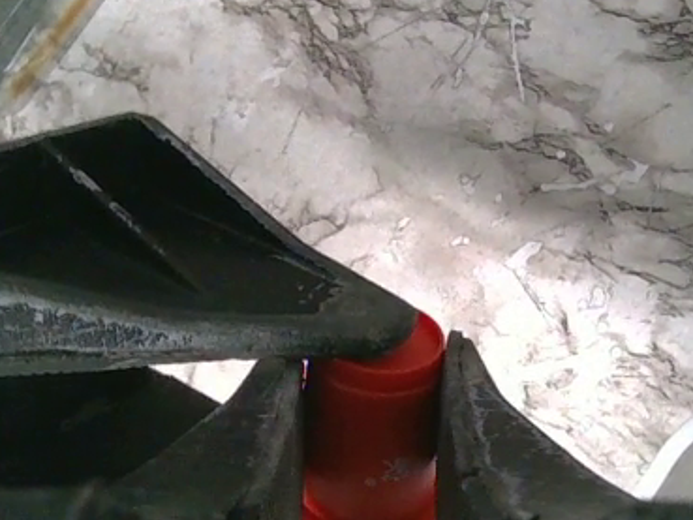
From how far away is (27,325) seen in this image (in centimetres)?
12.0

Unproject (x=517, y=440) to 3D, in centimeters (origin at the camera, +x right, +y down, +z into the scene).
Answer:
(2.1, 2.2, 9.0)

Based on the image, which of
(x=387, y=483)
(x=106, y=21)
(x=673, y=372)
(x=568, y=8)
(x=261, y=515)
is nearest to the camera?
(x=261, y=515)

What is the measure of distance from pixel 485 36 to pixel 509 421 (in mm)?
302

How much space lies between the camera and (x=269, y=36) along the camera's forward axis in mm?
454

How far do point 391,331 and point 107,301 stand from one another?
4.8cm

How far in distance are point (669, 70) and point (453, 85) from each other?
10.4 centimetres

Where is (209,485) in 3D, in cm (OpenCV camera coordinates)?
(-1.4, 2.4, 7.8)

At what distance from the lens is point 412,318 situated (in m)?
0.14

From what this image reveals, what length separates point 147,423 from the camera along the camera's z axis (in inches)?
7.20

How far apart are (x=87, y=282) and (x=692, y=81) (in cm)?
26.4

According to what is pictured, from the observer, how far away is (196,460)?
8.5cm

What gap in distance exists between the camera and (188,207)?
0.502 ft

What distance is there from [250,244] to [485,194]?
0.22 m

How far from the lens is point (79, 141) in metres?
0.15

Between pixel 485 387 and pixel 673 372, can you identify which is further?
pixel 673 372

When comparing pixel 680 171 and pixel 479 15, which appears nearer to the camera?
pixel 680 171

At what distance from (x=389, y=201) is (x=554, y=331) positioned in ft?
0.36

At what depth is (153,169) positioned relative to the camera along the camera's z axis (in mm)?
156

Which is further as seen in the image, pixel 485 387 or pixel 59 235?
pixel 59 235

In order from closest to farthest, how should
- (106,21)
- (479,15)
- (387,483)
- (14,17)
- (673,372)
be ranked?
(387,483) < (673,372) < (479,15) < (106,21) < (14,17)

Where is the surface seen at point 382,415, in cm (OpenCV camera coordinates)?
(0.6, 2.7, 12.7)

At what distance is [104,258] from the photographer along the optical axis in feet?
0.47
